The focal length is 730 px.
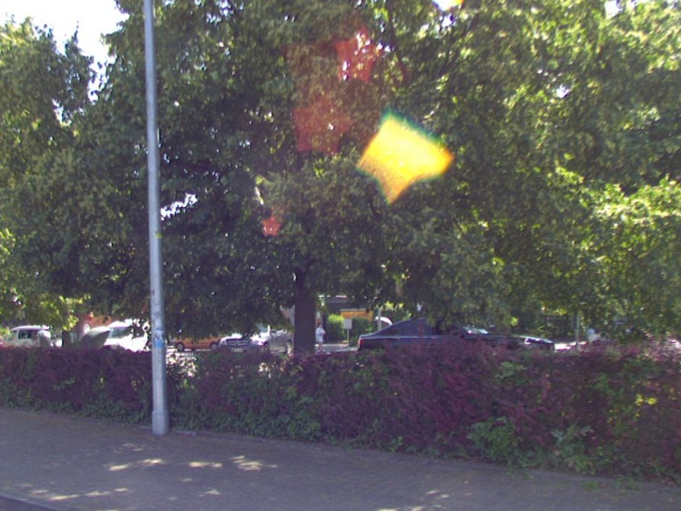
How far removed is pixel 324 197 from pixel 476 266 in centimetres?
170

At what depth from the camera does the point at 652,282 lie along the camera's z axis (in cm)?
892

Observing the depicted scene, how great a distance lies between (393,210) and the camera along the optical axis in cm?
869

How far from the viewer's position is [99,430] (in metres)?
9.03

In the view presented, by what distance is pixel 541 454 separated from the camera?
668 centimetres

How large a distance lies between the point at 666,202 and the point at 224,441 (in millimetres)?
5849

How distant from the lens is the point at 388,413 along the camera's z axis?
741cm

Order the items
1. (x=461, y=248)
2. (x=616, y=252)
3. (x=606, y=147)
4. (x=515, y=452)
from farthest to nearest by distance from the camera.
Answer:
1. (x=616, y=252)
2. (x=606, y=147)
3. (x=461, y=248)
4. (x=515, y=452)

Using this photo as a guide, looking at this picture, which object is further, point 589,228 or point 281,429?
point 589,228

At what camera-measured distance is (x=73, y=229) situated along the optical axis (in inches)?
467

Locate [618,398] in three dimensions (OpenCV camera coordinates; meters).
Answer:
(2.22, 1.15, 6.37)

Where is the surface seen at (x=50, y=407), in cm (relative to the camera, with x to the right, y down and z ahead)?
(-434, 220, 1028)

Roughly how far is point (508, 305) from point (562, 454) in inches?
73.0

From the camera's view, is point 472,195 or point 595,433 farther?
point 472,195

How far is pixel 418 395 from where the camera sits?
722 centimetres

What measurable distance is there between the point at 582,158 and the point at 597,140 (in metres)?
0.24

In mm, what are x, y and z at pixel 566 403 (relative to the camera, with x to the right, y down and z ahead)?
(1885, 1237, 6560)

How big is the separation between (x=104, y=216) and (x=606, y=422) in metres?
6.38

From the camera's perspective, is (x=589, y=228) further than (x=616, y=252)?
Yes

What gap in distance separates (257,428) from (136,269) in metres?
3.43

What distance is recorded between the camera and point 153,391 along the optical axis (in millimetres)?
8647

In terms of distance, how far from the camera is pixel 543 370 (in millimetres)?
6650

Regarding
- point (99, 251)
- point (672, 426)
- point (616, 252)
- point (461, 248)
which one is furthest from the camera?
point (99, 251)
